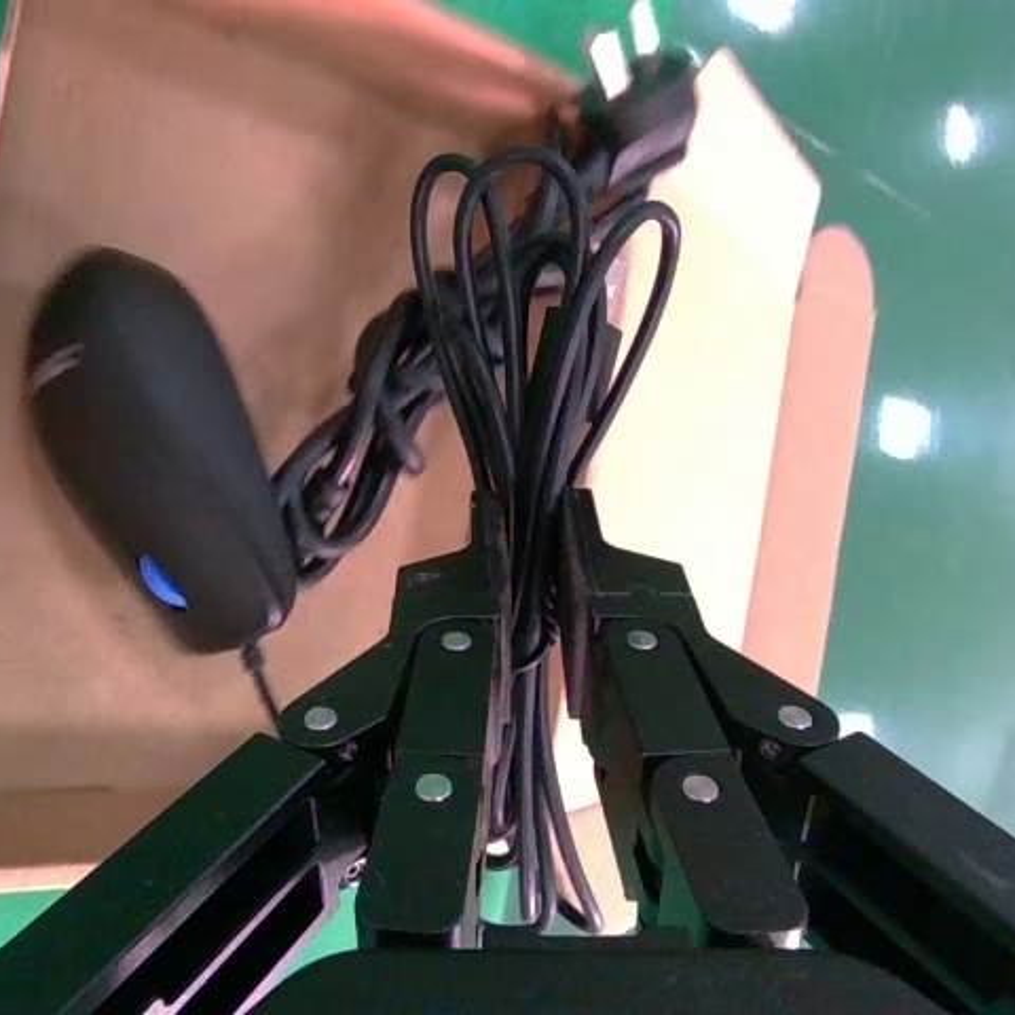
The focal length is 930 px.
> Relative to the mouse, is the camera's pointing error a leftward one?
a. yes
b. no
b
> If you push the mouse toward the centre of the photo, on which side of it are you, right or left?
a. left
b. right
a
> Which way, left or right, is the wrong direction to pan the camera to centre the box at (x=214, y=132)?
a. left
b. right
b
